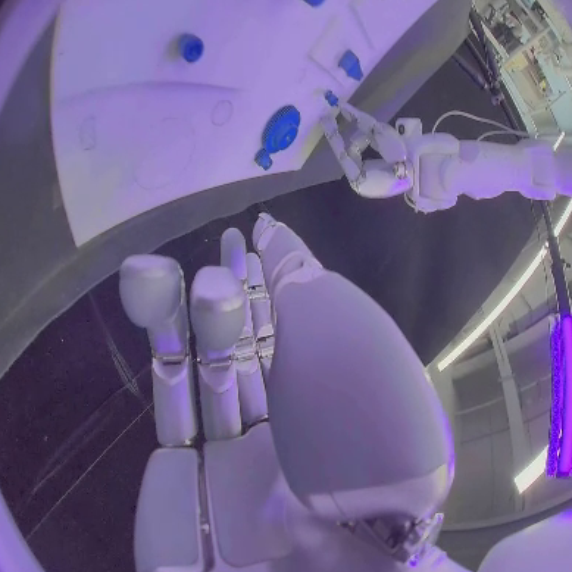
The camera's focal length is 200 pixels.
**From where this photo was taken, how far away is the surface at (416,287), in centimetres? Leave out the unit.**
81.1

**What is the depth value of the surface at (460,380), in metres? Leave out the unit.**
1.985

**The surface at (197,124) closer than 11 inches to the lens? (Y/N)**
Y

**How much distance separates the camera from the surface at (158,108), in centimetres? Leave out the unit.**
11.0

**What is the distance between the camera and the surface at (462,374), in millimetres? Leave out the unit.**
1966

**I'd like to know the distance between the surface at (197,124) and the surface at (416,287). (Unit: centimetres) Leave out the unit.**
96.8

